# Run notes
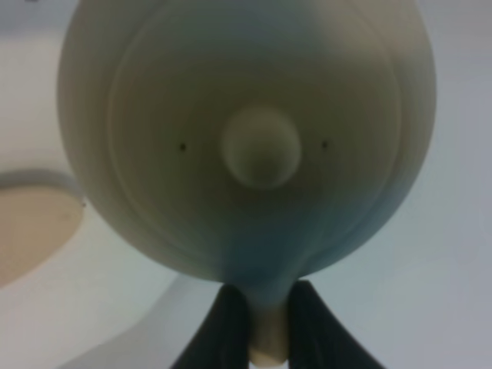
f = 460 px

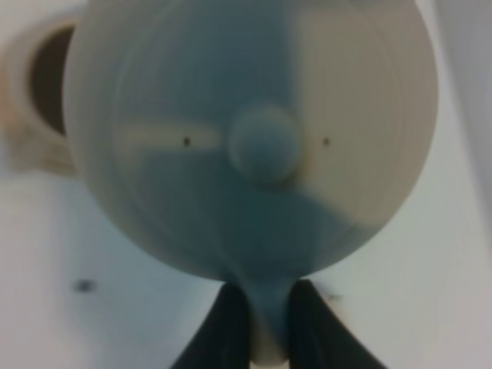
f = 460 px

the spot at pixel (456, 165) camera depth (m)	0.421
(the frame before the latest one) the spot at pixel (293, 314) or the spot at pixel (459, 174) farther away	spot at pixel (459, 174)
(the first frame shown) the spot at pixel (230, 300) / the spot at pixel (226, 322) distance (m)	0.010
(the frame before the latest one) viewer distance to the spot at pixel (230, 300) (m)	0.103
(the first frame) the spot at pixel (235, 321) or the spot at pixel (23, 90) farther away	spot at pixel (23, 90)
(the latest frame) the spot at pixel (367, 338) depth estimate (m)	0.405
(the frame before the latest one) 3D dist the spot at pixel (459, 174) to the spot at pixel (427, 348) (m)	0.170
